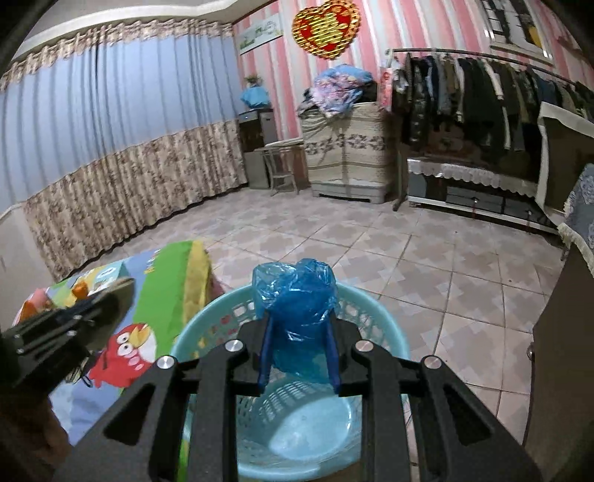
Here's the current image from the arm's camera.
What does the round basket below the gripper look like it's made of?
Light blue plastic
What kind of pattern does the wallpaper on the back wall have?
Pink and white vertical stripes
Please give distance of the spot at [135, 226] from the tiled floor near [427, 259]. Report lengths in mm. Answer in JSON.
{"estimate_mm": 2652}
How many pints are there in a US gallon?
There are eight pints in a US gallon.
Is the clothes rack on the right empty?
No, it's full of hanging clothes, most of them dark.
